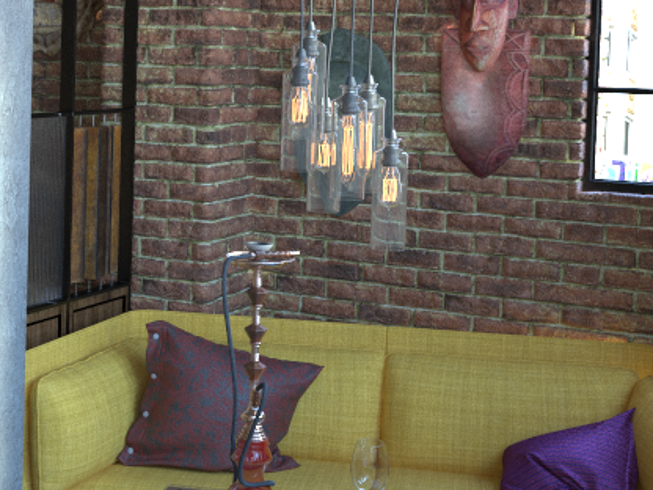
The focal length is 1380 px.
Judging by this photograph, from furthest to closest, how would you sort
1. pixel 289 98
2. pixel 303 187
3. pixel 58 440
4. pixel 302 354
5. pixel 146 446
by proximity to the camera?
pixel 303 187, pixel 302 354, pixel 146 446, pixel 58 440, pixel 289 98

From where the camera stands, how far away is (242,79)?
473 centimetres

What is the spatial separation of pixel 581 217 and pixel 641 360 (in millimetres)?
470

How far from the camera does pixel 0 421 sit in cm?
369

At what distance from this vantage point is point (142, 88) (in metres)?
4.62

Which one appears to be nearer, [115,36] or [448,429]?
[448,429]

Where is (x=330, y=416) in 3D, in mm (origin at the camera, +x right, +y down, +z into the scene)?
(8, 526, 4366)

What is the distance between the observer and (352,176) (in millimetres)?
3023

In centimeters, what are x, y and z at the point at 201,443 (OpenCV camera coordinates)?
(-37, 58, 415)

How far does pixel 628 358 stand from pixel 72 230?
1780mm

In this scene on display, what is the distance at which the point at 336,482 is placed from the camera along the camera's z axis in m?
4.16

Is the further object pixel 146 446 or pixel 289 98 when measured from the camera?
pixel 146 446

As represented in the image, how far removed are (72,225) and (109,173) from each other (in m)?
0.23

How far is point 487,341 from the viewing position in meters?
4.51

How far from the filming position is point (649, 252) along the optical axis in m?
4.44

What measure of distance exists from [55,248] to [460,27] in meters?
1.47

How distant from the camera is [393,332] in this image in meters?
4.54

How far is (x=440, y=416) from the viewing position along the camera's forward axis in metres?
4.34

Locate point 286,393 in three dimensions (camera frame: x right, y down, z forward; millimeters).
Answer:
(-124, 445, 4252)

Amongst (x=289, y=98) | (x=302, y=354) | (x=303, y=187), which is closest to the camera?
(x=289, y=98)

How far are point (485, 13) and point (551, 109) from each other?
14.7 inches

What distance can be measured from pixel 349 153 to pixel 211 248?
169cm

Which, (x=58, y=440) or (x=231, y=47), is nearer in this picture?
(x=58, y=440)
